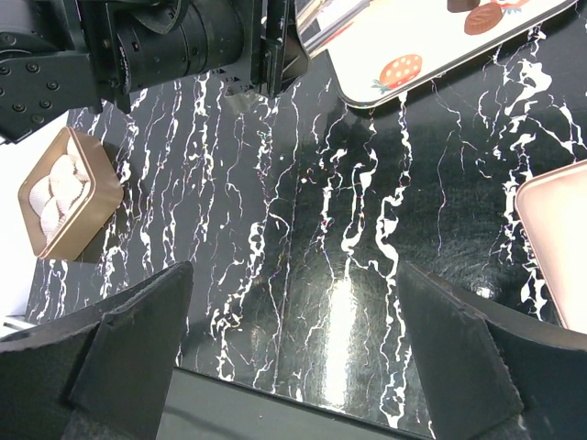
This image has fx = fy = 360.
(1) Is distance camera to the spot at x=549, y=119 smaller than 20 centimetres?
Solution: Nope
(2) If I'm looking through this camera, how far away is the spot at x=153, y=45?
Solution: Close to 24.1 centimetres.
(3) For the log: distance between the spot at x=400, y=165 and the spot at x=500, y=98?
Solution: Close to 11.6 centimetres.
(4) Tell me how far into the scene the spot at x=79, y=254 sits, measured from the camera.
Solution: Close to 65.1 centimetres.
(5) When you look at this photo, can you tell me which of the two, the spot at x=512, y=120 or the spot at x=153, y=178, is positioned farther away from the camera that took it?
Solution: That's the spot at x=153, y=178.
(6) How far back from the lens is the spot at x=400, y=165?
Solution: 39.4 centimetres from the camera.
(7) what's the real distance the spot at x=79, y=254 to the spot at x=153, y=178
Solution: Roughly 21.6 centimetres in a straight line.
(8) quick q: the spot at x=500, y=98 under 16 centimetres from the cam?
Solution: Nope
